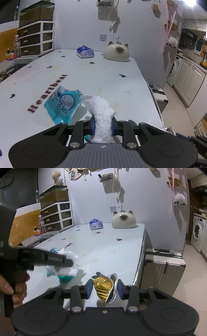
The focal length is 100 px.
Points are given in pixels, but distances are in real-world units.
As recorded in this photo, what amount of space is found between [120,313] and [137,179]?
86.0cm

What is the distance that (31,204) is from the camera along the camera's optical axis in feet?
2.833

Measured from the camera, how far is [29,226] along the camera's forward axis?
35.70 inches

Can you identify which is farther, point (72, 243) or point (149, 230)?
point (149, 230)

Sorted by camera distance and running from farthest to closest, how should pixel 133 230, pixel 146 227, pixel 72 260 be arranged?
pixel 146 227
pixel 133 230
pixel 72 260

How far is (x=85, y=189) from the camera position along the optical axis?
2.476 ft

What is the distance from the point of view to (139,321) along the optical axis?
0.043 meters

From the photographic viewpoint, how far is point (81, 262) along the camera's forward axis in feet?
1.005

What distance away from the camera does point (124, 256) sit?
1.017 ft

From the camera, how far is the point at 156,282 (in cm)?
68.7

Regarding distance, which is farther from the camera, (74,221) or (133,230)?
(74,221)

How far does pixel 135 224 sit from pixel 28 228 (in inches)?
49.00

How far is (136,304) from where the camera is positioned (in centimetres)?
6.2

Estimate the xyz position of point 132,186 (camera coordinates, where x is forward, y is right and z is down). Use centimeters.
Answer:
(60.0, 21.2, -57.5)

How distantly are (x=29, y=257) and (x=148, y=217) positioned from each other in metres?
0.810

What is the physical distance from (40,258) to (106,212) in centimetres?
82.3

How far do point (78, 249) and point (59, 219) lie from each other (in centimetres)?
60.5

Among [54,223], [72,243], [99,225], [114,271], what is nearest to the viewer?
[114,271]

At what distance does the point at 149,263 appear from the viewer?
2.099 feet

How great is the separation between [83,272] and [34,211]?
1305 millimetres

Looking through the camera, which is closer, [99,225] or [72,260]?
[72,260]

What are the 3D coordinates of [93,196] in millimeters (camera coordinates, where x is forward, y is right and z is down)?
(767, -111, -573)

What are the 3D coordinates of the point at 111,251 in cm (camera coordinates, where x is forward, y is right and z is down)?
(34.8, 2.2, -2.2)
